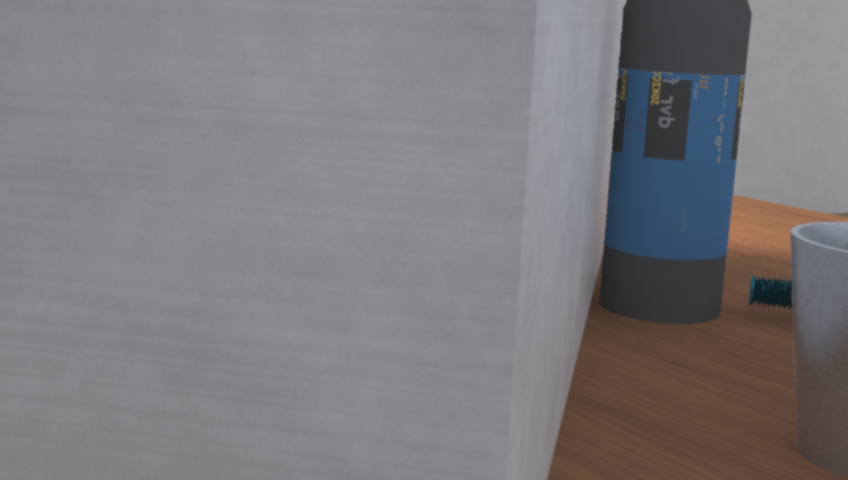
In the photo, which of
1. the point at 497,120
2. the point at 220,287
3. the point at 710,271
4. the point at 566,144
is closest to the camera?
the point at 497,120

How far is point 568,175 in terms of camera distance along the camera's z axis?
16.26 inches

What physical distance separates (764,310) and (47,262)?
0.530m

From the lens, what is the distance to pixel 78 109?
0.945 feet

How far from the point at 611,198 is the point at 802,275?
0.240m

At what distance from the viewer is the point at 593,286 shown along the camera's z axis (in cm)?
74.5

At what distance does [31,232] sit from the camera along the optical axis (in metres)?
0.298

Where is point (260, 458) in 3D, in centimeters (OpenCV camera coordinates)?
(-4.3, 5.8, 29.7)

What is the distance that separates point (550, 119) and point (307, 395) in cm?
10.4

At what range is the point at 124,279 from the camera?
295 millimetres

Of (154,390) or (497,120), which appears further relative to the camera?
(154,390)

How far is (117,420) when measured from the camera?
30.3cm

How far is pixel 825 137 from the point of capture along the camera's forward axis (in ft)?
16.988

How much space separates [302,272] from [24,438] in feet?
0.316

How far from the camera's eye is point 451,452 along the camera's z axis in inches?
11.23

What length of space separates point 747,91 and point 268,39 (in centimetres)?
487.4

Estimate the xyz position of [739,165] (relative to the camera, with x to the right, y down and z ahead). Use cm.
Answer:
(139.7, -33.0, 495.4)

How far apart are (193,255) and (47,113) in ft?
0.173

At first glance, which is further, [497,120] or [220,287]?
[220,287]

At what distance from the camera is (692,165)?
0.658m

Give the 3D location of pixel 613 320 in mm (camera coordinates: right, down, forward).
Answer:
(115, 49, 679)

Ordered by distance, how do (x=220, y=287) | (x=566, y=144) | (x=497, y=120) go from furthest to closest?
1. (x=566, y=144)
2. (x=220, y=287)
3. (x=497, y=120)
